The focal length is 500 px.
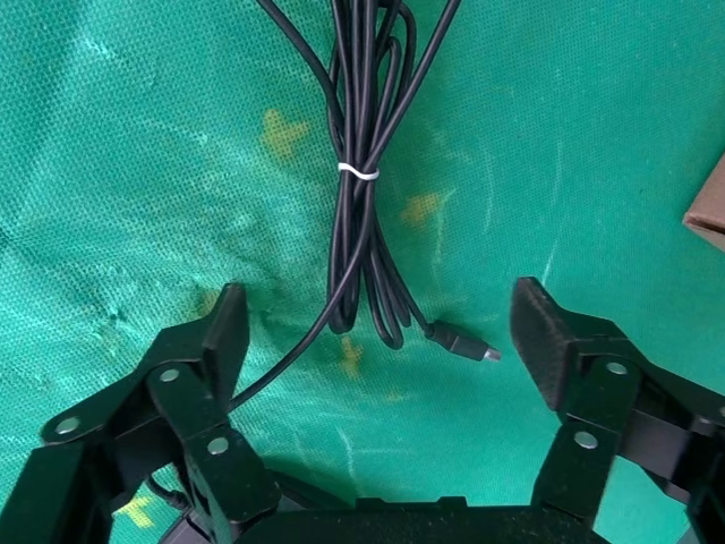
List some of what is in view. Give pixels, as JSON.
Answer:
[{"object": "mouse cord", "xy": [357, 226]}]

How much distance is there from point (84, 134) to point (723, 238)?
0.236 m

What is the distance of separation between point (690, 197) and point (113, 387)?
0.236 m

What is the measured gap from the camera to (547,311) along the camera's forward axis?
5.33 inches

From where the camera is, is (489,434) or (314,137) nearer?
(314,137)

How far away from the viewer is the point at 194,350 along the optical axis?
114mm

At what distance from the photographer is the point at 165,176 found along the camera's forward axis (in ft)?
0.449

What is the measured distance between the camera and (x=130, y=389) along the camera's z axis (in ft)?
0.338

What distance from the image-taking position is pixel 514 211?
0.187 metres

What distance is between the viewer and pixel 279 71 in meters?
0.137

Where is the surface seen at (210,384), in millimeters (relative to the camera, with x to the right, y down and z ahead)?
(-36, 27, 116)

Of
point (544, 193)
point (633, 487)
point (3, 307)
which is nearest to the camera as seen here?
point (3, 307)

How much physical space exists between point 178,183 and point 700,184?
0.215 m

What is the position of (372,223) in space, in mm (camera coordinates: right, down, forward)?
(3, -14, 144)

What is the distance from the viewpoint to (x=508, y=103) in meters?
0.167

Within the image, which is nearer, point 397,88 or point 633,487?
point 397,88

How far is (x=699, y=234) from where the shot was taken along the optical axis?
0.220m

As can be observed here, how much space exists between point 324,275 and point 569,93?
0.107 m
